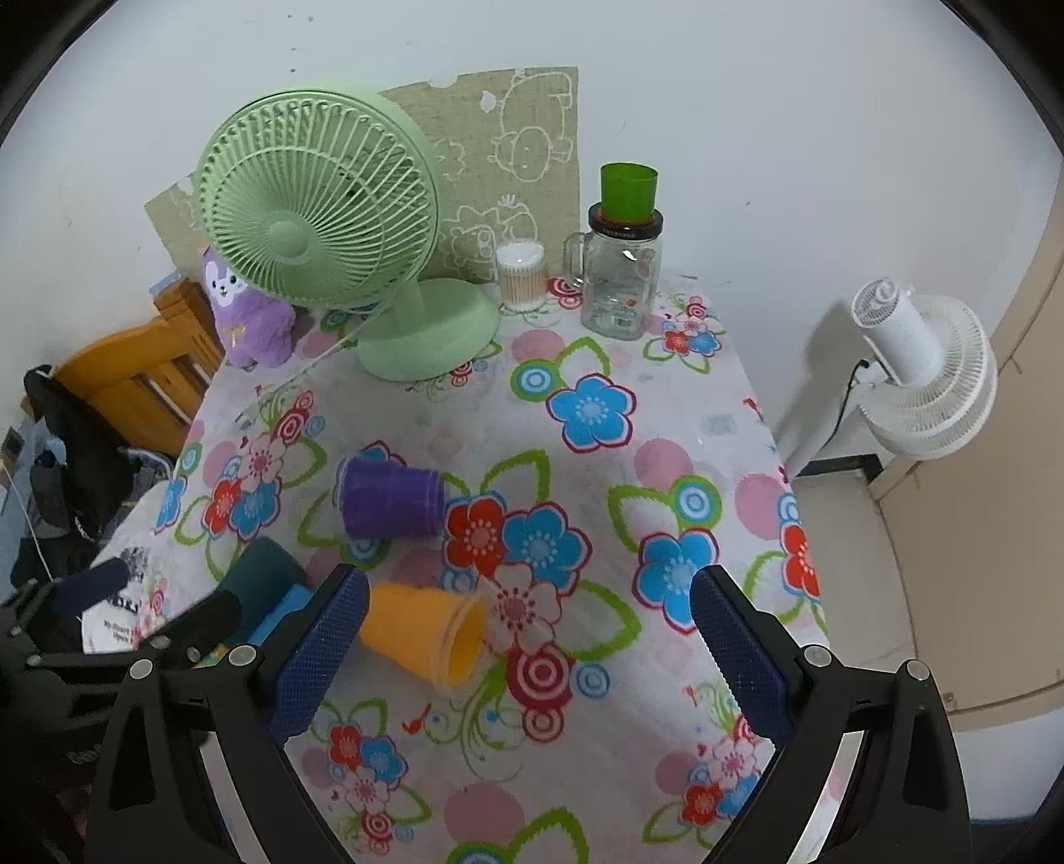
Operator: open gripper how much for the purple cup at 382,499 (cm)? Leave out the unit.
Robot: 5.8
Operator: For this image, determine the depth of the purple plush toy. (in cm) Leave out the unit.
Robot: 41.4
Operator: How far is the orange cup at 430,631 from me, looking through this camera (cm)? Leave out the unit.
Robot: 22.4
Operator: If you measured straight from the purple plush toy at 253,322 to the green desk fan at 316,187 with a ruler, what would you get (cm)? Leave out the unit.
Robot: 30.1
